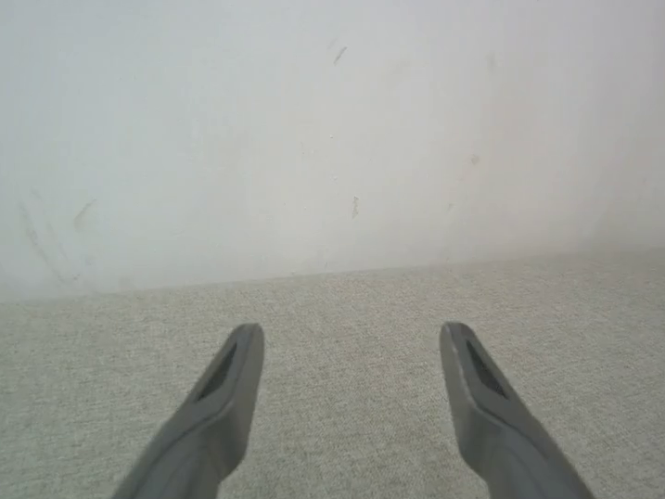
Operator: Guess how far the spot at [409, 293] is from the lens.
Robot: roughly 277 mm
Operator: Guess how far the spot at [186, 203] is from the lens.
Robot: roughly 382 mm
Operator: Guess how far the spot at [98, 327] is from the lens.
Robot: roughly 246 mm
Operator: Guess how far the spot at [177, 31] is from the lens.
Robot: roughly 323 mm
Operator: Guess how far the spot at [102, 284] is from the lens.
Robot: roughly 393 mm
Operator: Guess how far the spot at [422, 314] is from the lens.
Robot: roughly 252 mm
